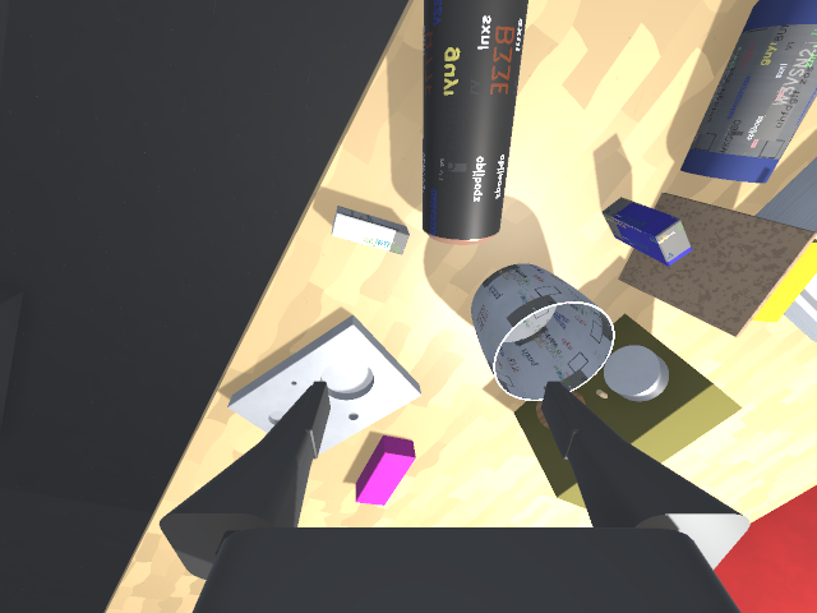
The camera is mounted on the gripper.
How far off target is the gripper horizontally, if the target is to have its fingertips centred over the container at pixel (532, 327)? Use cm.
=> 12
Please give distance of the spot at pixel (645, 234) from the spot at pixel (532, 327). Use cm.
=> 12
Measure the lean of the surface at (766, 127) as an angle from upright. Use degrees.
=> 64
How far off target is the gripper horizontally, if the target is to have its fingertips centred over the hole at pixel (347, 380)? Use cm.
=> 13
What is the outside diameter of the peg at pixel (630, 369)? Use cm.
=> 4
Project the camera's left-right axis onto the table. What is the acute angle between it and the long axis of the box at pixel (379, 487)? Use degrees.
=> 66
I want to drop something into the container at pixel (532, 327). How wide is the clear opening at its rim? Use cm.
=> 9
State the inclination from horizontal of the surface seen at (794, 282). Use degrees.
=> 0
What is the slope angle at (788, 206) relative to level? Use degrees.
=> 90
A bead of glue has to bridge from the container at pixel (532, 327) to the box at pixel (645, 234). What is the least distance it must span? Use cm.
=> 5
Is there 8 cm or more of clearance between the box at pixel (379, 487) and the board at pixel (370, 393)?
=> no
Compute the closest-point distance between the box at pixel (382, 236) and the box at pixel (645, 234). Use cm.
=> 16
